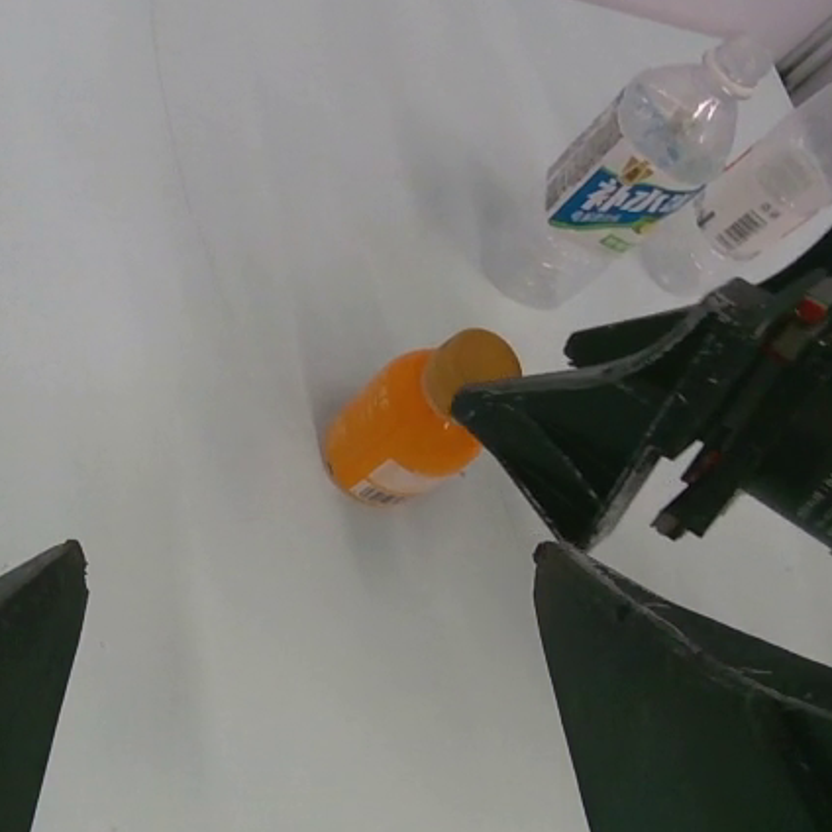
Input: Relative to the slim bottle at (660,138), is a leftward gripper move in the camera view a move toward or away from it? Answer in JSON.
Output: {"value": "away from"}
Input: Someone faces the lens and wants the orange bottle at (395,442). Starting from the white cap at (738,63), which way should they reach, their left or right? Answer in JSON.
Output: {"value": "right"}
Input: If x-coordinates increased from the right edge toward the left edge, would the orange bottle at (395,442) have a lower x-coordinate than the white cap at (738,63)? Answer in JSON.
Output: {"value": "no"}
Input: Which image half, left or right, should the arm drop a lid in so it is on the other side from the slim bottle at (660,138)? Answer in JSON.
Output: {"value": "left"}
